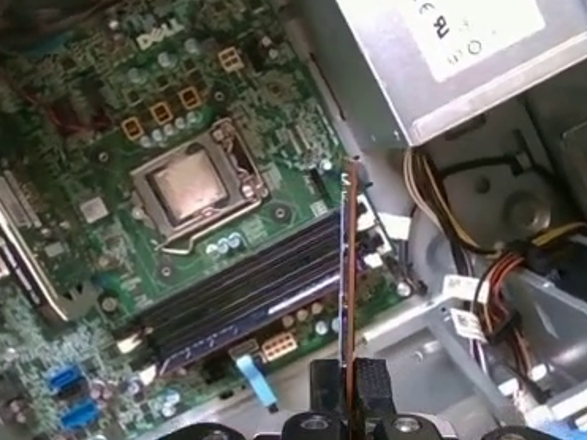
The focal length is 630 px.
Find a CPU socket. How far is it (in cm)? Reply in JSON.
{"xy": [204, 182], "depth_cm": 35.7}
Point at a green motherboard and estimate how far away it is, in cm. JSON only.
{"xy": [144, 154], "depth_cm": 35.9}
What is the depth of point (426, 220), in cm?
37.6
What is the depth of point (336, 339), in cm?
38.3
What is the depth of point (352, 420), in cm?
14.6
